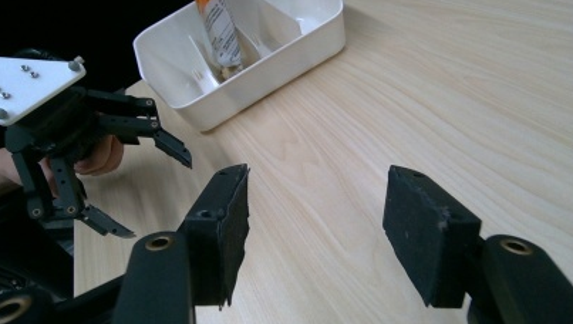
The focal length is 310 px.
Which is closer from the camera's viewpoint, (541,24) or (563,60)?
(563,60)

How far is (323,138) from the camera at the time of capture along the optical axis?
0.305 m

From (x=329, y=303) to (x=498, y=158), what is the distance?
165 mm

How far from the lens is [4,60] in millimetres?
202

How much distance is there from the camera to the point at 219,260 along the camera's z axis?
0.072m

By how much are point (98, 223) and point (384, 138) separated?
9.68 inches

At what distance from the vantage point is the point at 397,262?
0.691ft

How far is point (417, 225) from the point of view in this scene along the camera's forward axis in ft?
0.270

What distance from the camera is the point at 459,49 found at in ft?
1.034

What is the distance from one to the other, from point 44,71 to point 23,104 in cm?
2.5

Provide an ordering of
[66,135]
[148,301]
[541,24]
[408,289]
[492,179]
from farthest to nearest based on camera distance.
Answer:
[541,24] > [66,135] > [492,179] > [408,289] > [148,301]

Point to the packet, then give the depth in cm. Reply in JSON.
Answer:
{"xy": [218, 27], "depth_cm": 34.0}

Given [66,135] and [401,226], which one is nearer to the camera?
[401,226]

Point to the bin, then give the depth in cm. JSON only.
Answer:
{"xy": [299, 49], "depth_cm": 34.2}

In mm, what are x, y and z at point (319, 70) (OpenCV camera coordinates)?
(40, -111, 375)

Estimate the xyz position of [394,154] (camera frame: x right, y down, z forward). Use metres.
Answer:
(0.093, -0.007, 0.265)

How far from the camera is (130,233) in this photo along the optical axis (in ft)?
0.789

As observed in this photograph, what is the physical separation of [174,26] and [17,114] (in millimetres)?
251

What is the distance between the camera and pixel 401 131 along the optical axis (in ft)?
0.908
